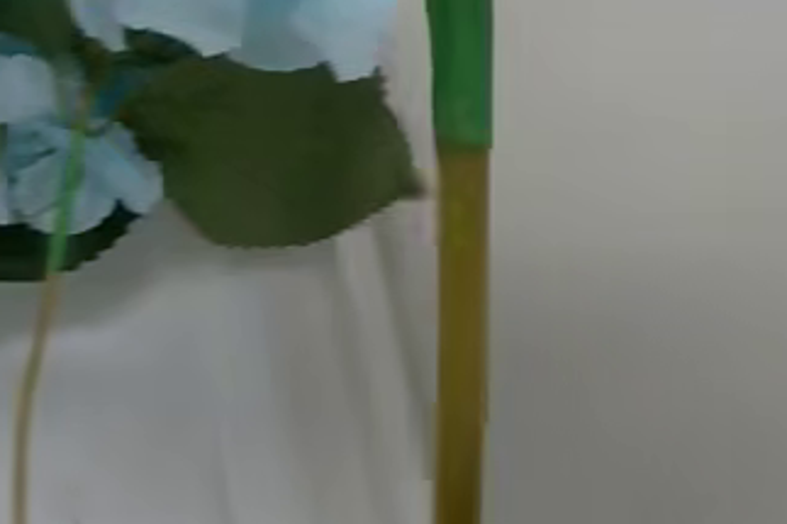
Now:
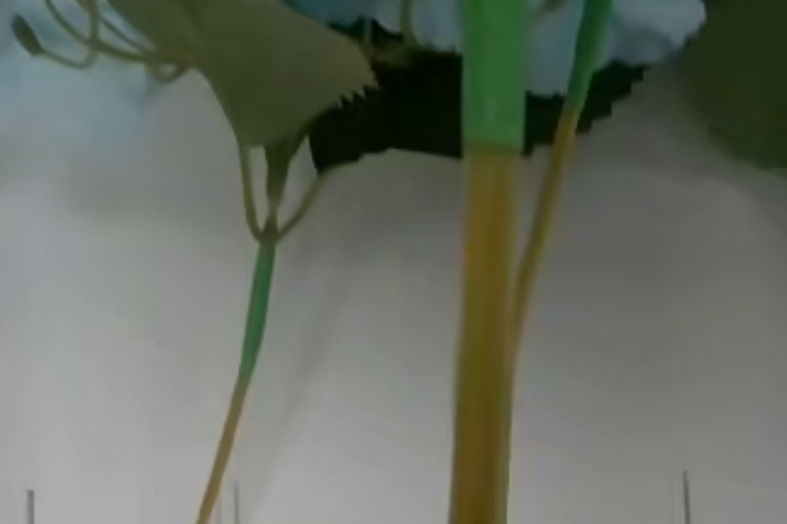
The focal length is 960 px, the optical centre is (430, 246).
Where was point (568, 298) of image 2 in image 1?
[121, 360]
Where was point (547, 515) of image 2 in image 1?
[129, 504]
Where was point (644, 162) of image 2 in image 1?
[158, 263]
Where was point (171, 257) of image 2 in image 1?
out of view
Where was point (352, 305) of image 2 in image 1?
out of view
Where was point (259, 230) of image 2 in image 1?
out of view
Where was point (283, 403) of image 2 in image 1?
out of view
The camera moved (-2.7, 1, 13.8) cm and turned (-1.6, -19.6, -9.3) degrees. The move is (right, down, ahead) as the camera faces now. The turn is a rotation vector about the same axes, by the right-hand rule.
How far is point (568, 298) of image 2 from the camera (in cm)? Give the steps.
In image 1: (121, 360)
Lens distortion: small
With the camera's turn undone = (121, 360) rotated by (1.6, 19.6, 9.3) degrees = (447, 305)
Shift in x = 447 - 568 = -121 px
Pixels from centre = 447 - 430 = 17 px
Depth = (focal length · move right - pixels from centre · move ahead) / shift = (960 · (-2.7) - 17 · 13.8) / (-121) = (-2592 - 234.6) / (-121) = -2826.6 / (-121) = 23.4 cm
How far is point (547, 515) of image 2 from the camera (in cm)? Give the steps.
In image 1: (129, 504)
Lens distortion: small
With the camera's turn undone = (129, 504) rotated by (1.6, 19.6, 9.3) degrees = (433, 440)
Shift in x = 433 - 547 = -114 px
Pixels from centre = 433 - 430 = 3 px
Depth = (focal length · move right - pixels from centre · move ahead) / shift = (960 · (-2.7) - 3 · 13.8) / (-114) = (-2592 - 41.4) / (-114) = -2633.4 / (-114) = 23.1 cm
